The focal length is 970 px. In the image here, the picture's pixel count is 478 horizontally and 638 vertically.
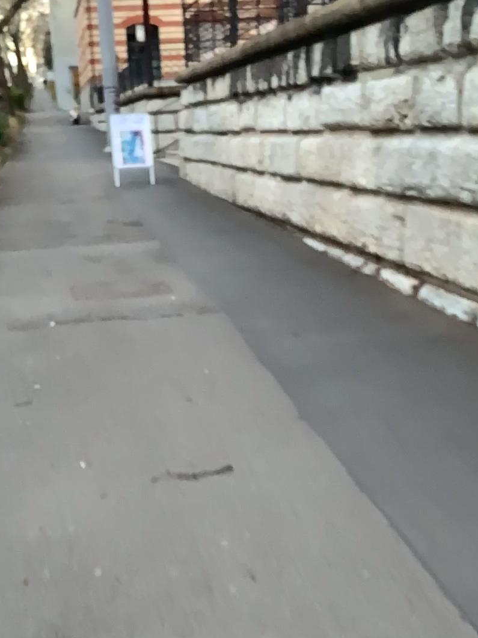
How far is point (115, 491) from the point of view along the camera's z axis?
142 inches

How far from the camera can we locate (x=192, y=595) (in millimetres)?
2853

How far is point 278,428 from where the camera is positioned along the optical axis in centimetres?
420

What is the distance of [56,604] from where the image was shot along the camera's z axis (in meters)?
2.82

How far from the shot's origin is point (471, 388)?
464cm

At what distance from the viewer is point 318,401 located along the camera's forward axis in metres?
4.53

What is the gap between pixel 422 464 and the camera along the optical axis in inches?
148

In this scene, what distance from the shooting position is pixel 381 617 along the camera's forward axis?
8.86 feet

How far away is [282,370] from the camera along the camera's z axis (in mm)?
5010
